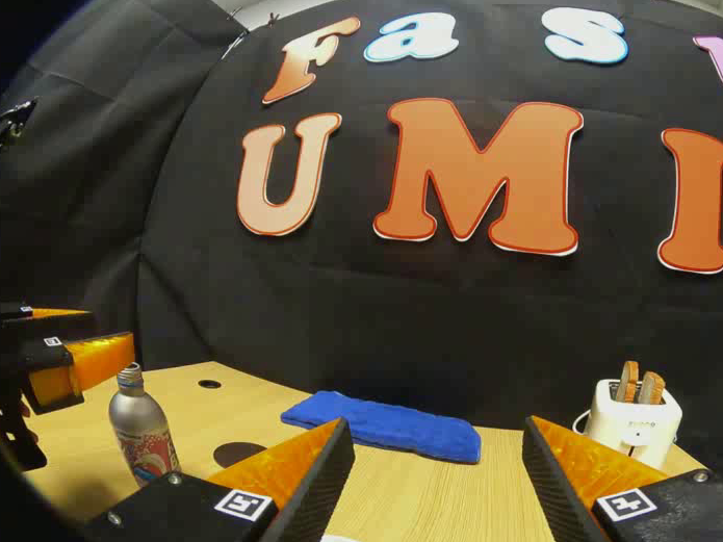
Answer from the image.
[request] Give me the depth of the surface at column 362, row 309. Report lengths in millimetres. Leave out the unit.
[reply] 666
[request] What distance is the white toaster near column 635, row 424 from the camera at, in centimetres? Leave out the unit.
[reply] 25.0
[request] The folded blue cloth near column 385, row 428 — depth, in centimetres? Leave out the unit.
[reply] 52.7
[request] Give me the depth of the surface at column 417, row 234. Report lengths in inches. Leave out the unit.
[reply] 23.9
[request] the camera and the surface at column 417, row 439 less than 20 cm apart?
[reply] No.
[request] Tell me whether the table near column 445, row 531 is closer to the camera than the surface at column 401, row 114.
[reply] Yes.
